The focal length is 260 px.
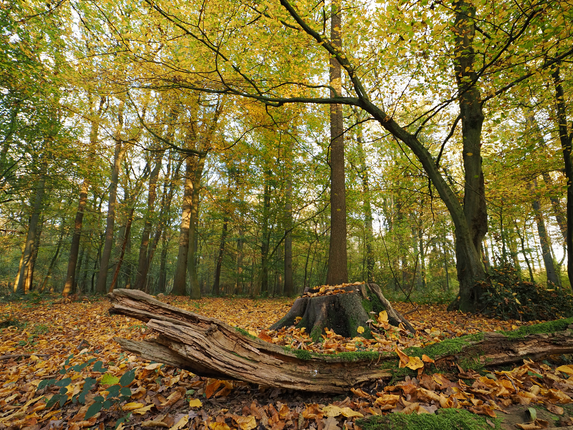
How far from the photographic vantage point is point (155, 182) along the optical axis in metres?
15.5

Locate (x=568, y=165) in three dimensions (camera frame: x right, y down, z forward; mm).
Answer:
(8011, -1405, 7299)

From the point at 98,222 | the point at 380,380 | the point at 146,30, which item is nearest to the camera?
the point at 380,380

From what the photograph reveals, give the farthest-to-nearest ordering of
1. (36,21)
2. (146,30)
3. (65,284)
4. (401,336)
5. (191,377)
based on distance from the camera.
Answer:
(65,284), (36,21), (146,30), (401,336), (191,377)

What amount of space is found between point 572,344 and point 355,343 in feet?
6.90

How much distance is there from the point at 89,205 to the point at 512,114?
61.4ft

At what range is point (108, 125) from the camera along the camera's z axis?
11.5m

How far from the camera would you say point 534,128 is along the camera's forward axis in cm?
833

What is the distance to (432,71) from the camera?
19.9 ft

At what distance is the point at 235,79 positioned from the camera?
6.37m

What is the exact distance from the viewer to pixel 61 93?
9.67 metres

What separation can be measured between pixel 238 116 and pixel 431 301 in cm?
956

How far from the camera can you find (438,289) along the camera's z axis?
14.2 m

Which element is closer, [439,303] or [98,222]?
[439,303]

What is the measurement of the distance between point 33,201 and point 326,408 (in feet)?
50.2

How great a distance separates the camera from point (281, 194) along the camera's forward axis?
40.5 ft

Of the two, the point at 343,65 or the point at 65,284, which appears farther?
the point at 65,284

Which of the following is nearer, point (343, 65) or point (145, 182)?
point (343, 65)

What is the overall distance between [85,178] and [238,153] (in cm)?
714

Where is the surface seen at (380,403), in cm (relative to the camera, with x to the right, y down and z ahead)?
(69, 139, 190)

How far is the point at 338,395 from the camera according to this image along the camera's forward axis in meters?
2.15

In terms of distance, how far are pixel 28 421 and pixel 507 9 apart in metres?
8.13

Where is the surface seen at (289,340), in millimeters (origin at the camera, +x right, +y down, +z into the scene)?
(35, 1637, 3371)
